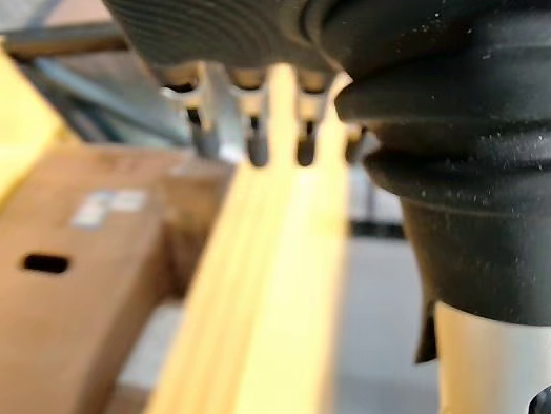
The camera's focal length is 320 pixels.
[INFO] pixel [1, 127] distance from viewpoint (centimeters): 47.1
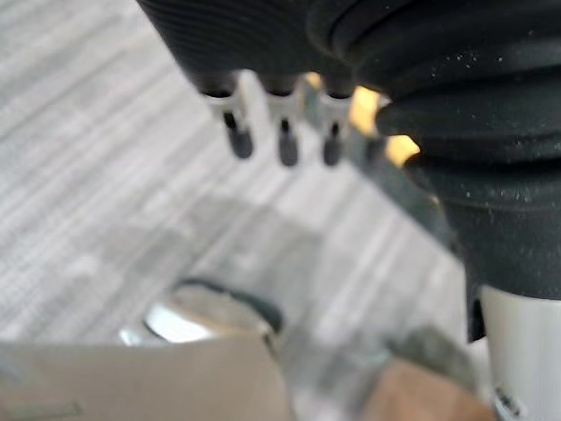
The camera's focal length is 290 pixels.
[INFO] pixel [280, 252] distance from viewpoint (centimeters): 51.4
